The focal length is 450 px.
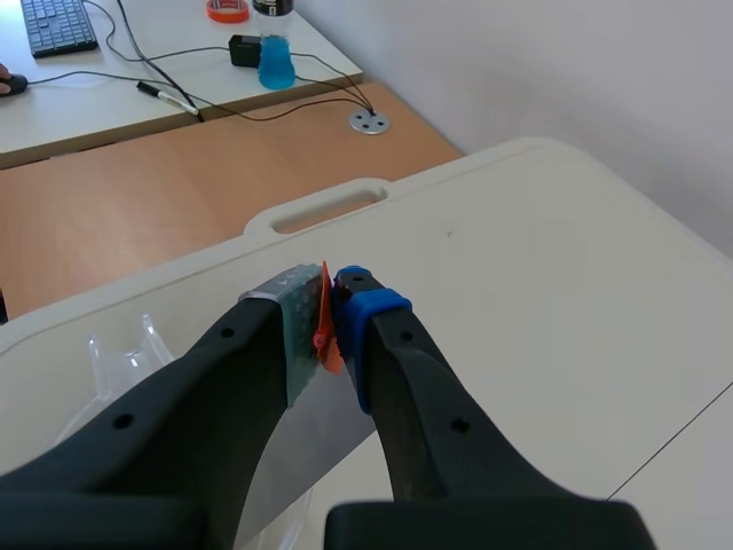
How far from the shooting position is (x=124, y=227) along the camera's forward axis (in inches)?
23.78

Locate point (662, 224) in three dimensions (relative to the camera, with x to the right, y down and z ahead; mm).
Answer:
(255, -43, 392)

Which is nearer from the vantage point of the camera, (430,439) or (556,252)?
(430,439)

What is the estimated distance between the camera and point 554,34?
0.566 meters

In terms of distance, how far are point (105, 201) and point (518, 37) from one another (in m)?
0.620

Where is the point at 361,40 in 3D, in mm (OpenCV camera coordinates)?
(-26, -473, 910)

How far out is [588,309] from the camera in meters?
0.324

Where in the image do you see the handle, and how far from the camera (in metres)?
[323,300], 0.123 metres

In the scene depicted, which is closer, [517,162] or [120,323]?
[120,323]

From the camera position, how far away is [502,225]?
0.368 meters

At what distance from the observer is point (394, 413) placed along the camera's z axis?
0.271 ft

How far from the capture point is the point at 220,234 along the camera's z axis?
2.020 ft

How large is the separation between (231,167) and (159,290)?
44.9 centimetres

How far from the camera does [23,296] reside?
52.4cm

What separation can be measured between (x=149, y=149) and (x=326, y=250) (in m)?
0.525

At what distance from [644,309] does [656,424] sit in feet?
0.294

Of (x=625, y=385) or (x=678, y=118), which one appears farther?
(x=678, y=118)

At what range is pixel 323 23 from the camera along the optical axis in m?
1.001
